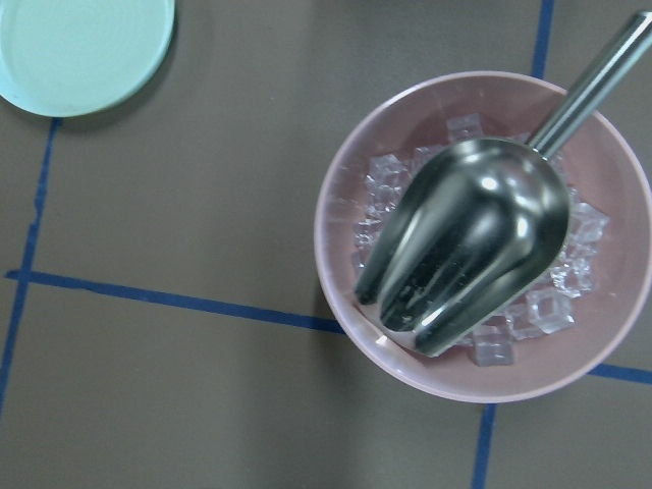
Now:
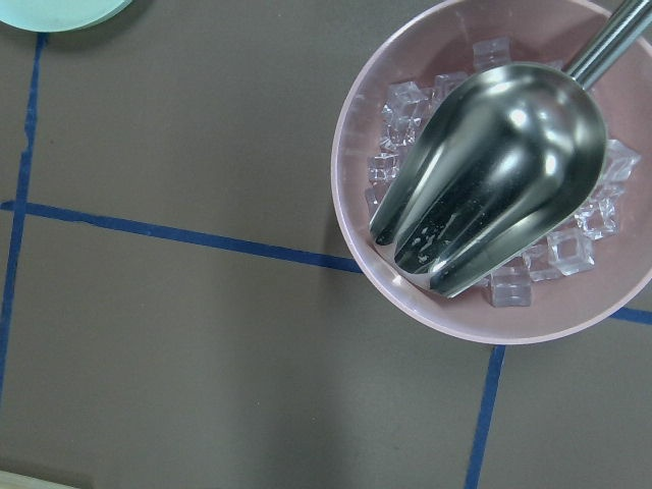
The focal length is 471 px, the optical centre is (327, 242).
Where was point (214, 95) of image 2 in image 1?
[211, 168]
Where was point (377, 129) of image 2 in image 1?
[361, 198]
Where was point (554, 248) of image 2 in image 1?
[534, 306]
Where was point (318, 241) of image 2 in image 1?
[308, 305]
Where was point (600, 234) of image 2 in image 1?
[578, 293]
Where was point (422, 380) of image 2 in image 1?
[415, 444]
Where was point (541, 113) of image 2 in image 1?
[510, 180]
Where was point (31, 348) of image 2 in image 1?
[24, 416]
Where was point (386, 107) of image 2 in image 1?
[369, 177]
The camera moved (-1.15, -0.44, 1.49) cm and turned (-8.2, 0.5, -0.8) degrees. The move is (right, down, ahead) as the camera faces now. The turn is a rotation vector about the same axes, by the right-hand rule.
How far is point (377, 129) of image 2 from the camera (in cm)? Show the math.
Match in image 1: (361, 198)
Lens distortion: small
Without the rotation = (361, 198) rotated by (8.2, -0.5, 0.8) degrees = (359, 129)
Parallax in x = 359 - 377 = -18 px
Pixels from centre = 359 - 327 = 32 px
Depth = (focal length × move right - pixels from centre × move ahead) / parallax = (471 × (-1.15) - 32 × 1.49) / (-18) = (-541.65 - 47.68) / (-18) = -589.33 / (-18) = 32.7 cm
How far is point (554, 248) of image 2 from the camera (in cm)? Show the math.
Match in image 1: (534, 306)
Lens distortion: small
Without the rotation = (534, 306) rotated by (8.2, -0.5, 0.8) degrees = (527, 241)
Parallax in x = 527 - 554 = -27 px
Pixels from centre = 527 - 327 = 200 px
Depth = (focal length × move right - pixels from centre × move ahead) / parallax = (471 × (-1.15) - 200 × 1.49) / (-27) = (-541.65 - 298) / (-27) = -839.65 / (-27) = 31.1 cm
